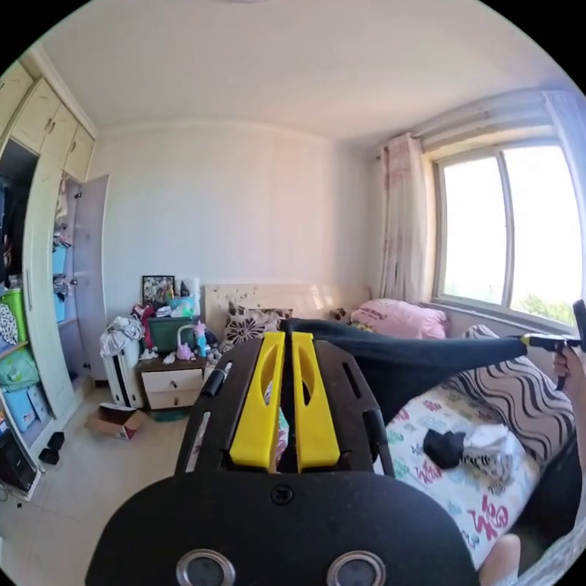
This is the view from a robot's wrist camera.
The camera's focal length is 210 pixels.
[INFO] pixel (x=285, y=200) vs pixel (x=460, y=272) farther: Pixel (x=285, y=200)
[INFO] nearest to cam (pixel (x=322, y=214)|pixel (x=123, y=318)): Pixel (x=123, y=318)
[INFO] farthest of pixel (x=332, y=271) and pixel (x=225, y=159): Pixel (x=332, y=271)
